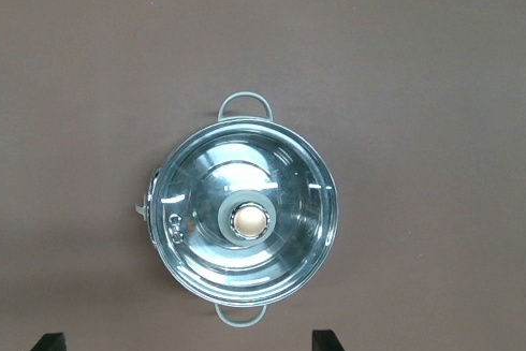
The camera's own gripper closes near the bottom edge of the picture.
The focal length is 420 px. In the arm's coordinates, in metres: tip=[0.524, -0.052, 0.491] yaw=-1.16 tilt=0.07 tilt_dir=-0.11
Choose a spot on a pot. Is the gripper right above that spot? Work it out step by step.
Pot: pixel (244, 210)
Where the gripper would land: (196, 212)
Gap right in the image ≈ 0.056 m
Gap up in the image ≈ 0.015 m
Image right, in the arm's axes = (cos(yaw), sin(yaw)) = (cos(-1.16), sin(-1.16)) = (0.399, -0.917)
Image up, in the arm's axes = (-sin(yaw), cos(yaw)) = (0.917, 0.399)
Move = gap right * image right + gap up * image up = 0.056 * (0.399, -0.917) + 0.015 * (0.917, 0.399) = (0.036, -0.045) m
Goal = tip + move = (0.524, -0.052) + (0.036, -0.045) = (0.560, -0.097) m
Distance to move = sqrt(0.036^2 + (-0.045)^2) = 0.058 m
Lined up (within 0.02 m)? 0.058 >= 0.02, so no
